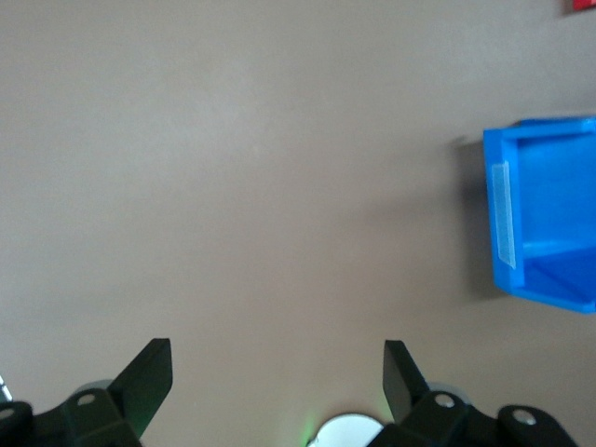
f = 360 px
**I want to know how far the surface at [229, 142] is from the camera. I need it in centimetres.**
around 55.9 centimeters

**Give me the depth of the surface at [427, 411]. I need it in centimetres.**
around 10.2 centimeters

**Where along the depth axis is the surface at [73, 146], counting from the camera (centimetres)?**
around 57.1 centimeters

